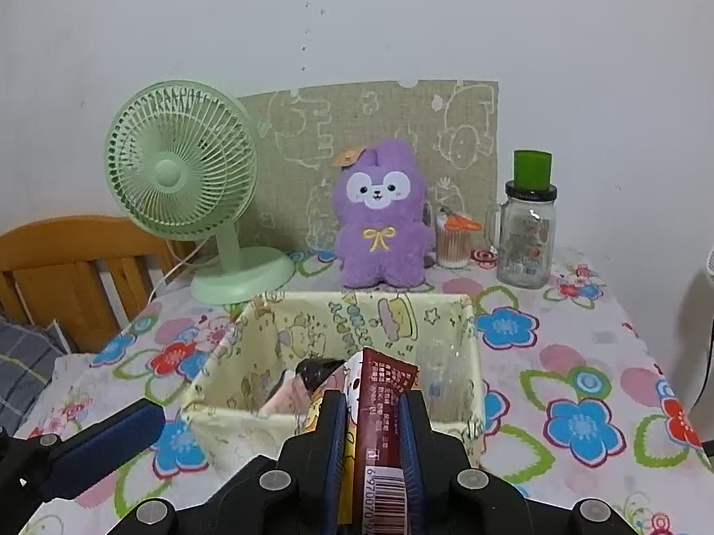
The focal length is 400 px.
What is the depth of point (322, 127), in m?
0.60
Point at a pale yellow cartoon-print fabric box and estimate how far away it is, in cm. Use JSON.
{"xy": [429, 330], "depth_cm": 35.0}
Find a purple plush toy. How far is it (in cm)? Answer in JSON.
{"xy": [386, 240], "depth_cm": 53.7}
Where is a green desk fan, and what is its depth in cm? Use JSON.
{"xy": [181, 167], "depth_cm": 41.6}
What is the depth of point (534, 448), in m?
0.30
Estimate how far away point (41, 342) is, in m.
0.76
